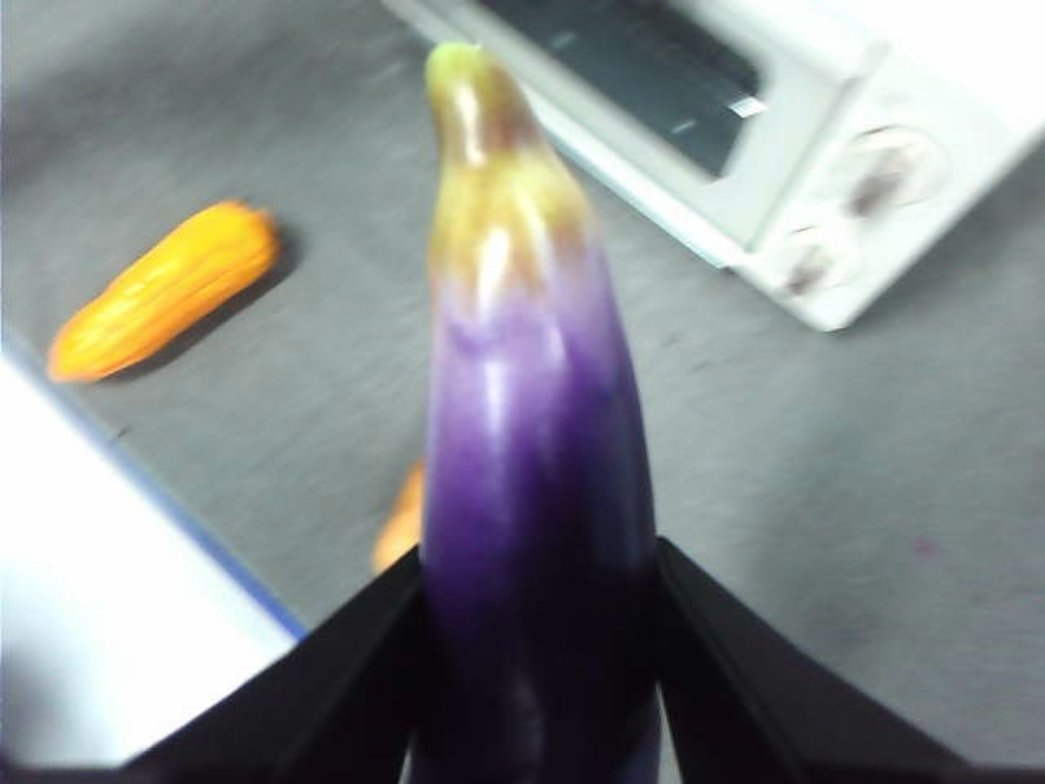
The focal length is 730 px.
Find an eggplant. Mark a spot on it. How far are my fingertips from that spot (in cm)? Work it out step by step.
Where the fingertips would meet: pixel (541, 566), depth ≈ 12.3 cm
Eggplant: pixel (539, 580), depth ≈ 8.5 cm
Forward = object depth − fingertip depth = 8.5 − 12.3 = -3.8 cm
Right of the fingertips ≈ -0.1 cm
Down from the fingertips ≈ -0.7 cm
Total distance = √(forward² + right² + down²) = √((-3.8)² + (-0.1)² + (-0.7)²) = 3.9 cm
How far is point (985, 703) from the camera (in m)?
0.39
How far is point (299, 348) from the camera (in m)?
0.43
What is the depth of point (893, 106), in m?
0.29
